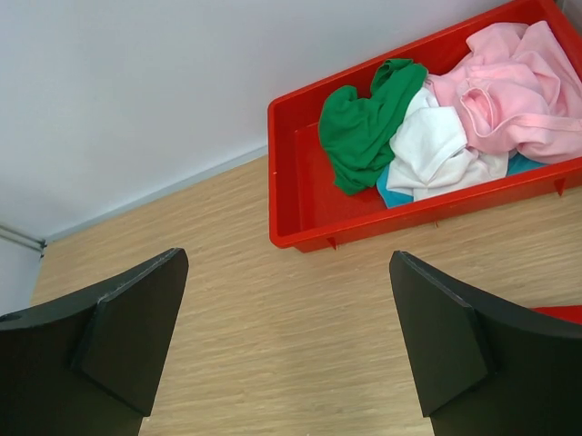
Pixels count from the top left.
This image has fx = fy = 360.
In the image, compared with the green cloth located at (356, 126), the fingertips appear lower.
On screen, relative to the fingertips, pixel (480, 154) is higher.
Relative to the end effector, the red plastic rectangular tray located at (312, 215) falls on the right.
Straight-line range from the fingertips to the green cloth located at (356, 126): 40.8 centimetres.
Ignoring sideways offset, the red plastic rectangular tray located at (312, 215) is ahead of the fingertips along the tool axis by 29.2 centimetres.
